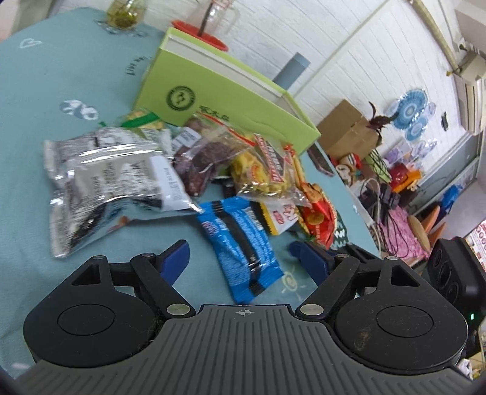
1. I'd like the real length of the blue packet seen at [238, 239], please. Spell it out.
ten centimetres
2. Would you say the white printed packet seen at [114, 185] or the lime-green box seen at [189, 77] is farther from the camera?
the lime-green box
